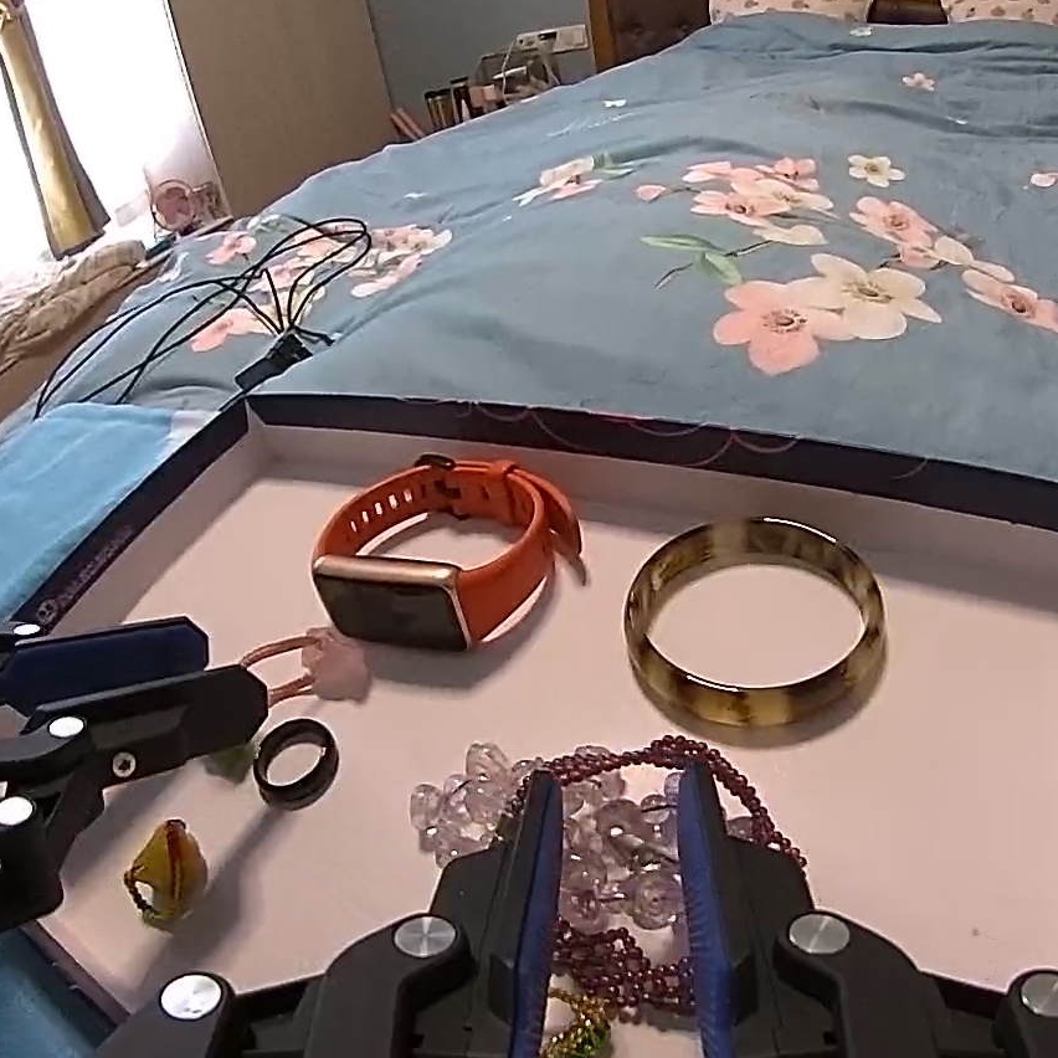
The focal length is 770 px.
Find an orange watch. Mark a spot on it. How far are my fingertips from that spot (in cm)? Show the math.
Where the fingertips would meet: pixel (621, 816), depth ≈ 12.9 cm
Orange watch: pixel (379, 601), depth ≈ 18.2 cm
Forward = object depth - fingertip depth = 18.2 - 12.9 = 5.3 cm
Right of the fingertips ≈ -5.9 cm
Down from the fingertips ≈ -3.8 cm
Distance = √(forward² + right² + down²) = √(5.3² + (-5.9)² + (-3.8)²) = 8.8 cm
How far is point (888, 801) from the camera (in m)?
0.14
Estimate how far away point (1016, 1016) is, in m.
0.06
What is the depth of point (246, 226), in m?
1.01
